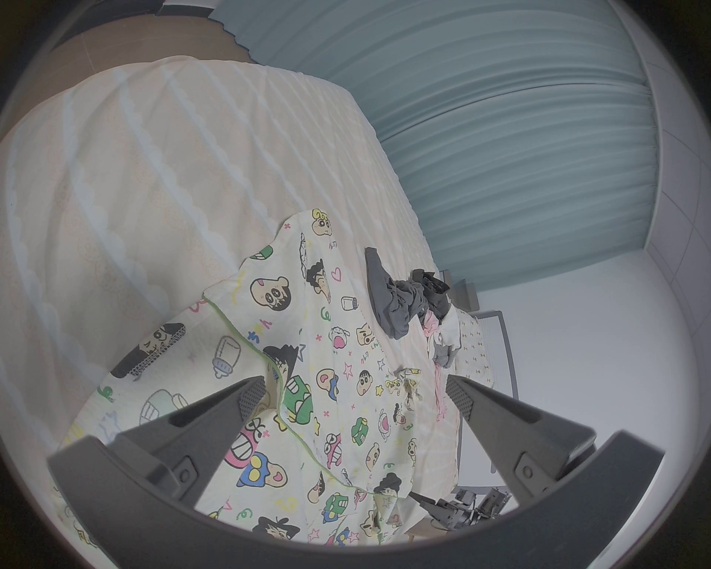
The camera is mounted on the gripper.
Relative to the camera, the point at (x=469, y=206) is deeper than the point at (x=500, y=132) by 16.8 in.
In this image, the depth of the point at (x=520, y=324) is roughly 53.1 in.
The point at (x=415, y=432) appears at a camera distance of 14.7 in.
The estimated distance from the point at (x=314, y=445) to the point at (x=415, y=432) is 12.4 in.
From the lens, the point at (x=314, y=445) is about 7.2 in away.
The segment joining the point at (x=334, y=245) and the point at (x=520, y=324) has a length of 73.4 in.
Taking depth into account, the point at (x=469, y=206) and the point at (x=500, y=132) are 22.0 in apart.
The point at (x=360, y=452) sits 9.6 in from the camera.
